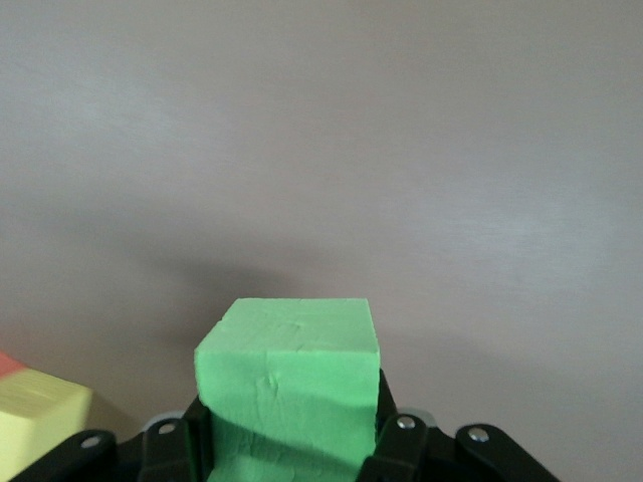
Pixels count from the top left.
estimated 3D distance, the point at x=296, y=194 to the point at x=611, y=346:
0.26 m
camera range to the point at x=198, y=353:
0.12 m
camera depth of the point at x=467, y=15:
0.29 m
3D dist the point at x=574, y=326 to the point at x=258, y=286:
0.24 m
3D dist the point at x=198, y=353 to the point at x=341, y=124:
0.23 m
depth to the point at x=611, y=346:
0.29 m
the point at x=341, y=124 depth (from camera):
0.30 m
